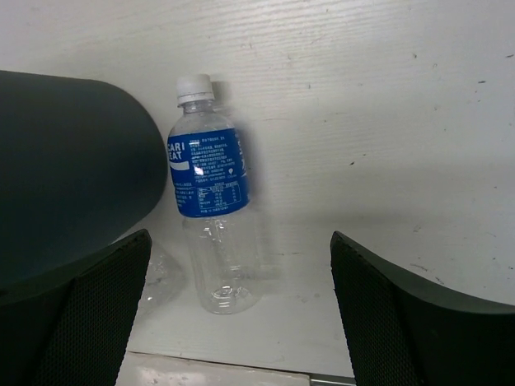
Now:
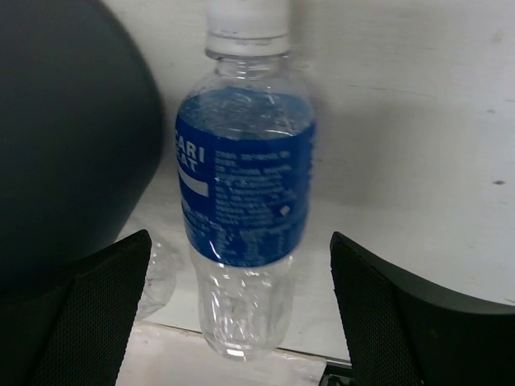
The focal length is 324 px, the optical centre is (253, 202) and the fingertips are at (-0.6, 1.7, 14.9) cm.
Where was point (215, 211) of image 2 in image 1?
[194, 177]
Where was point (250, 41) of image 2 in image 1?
[196, 94]
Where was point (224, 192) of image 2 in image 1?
[197, 162]
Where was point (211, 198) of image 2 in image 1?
[191, 169]
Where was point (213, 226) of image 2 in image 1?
[195, 188]
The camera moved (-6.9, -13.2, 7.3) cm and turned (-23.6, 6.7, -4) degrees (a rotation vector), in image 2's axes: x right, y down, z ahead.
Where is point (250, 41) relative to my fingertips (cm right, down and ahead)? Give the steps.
Match in image 1: (196, 94)
Lens distortion: small
With the camera's turn undone = (196, 94) rotated by (23.6, -6.7, 4) degrees = (149, -105)
Disparity in y = -105 − 41 = -146 px
Pixels from centre = -105 − 202 = -307 px
Depth = (focal length × move down − pixels from centre × move ahead) / disparity = (324 × (-13.2) − (-307) × 7.3) / (-146) = (-4276.8 − (-2241.1)) / (-146) = -2035.7 / (-146) = 13.9 cm
Right of the camera = (x − centre x) × depth / focal length = (250 − 253) × 13.9 / 324 = -0.1 cm
Down from the camera = (y − centre y) × depth / focal length = (41 − 202) × 13.9 / 324 = -6.9 cm
From the fingertips = (right, down, depth) − fingertips = (-0.1, -6.9, 13.9) − (-0.6, 1.7, 14.9) = (0.5, -8.6, -1.0) cm
Is that point where the fingertips would close? no
